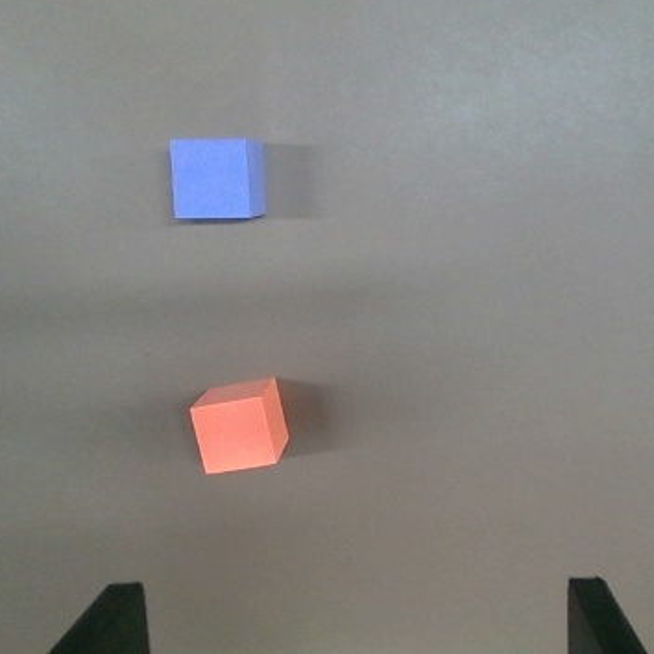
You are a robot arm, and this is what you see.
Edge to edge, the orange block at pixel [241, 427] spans 8 centimetres.
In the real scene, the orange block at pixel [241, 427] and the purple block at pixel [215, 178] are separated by 20 centimetres, point to point.
